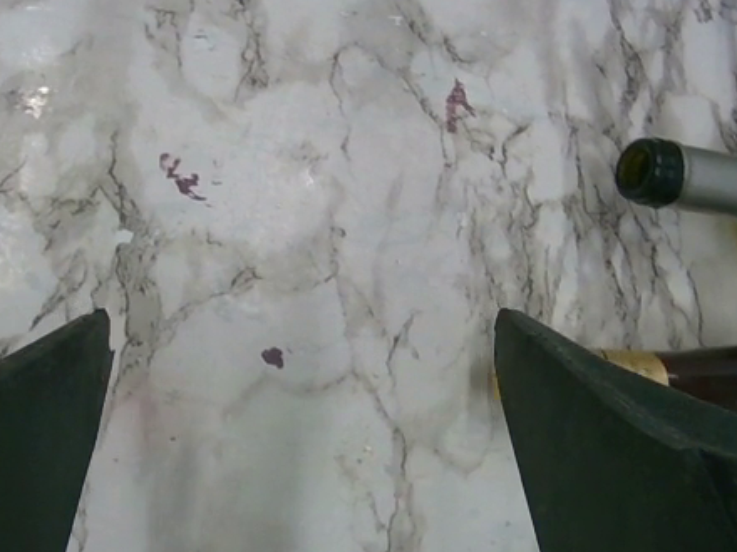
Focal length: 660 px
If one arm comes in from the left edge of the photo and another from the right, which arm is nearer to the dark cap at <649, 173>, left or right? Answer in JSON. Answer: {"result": "right"}
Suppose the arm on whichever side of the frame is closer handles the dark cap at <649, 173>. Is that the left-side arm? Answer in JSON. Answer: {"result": "no"}
